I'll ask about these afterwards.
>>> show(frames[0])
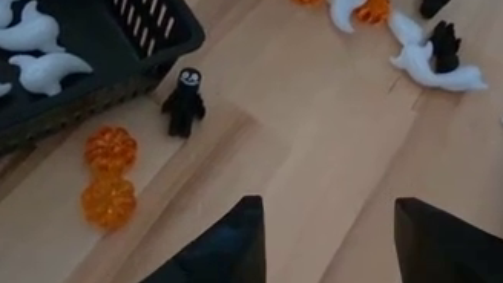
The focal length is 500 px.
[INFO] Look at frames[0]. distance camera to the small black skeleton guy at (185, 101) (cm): 24.6
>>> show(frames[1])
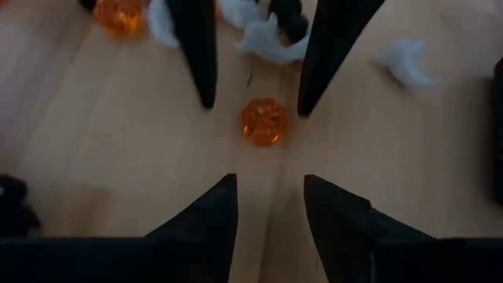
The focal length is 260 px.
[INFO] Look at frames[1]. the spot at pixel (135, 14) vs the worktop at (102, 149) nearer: worktop at (102, 149)
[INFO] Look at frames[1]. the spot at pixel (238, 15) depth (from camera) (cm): 14.2
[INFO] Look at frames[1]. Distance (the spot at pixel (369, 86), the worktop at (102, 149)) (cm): 14.4
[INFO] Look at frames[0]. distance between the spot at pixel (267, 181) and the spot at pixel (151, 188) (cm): 5.6
